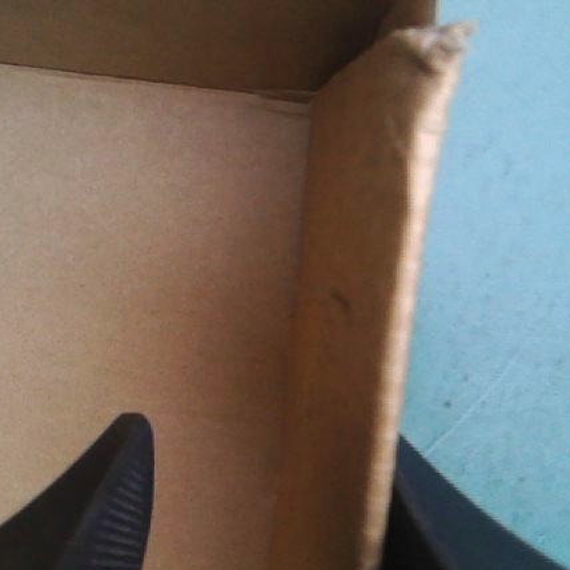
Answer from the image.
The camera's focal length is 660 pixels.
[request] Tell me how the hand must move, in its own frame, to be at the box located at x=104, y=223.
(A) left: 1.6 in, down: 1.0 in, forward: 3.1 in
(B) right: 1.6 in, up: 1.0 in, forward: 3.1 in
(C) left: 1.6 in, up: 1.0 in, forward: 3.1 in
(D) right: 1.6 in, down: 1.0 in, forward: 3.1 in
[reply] (C) left: 1.6 in, up: 1.0 in, forward: 3.1 in
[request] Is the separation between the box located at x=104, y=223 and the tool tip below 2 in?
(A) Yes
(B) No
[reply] (B) No
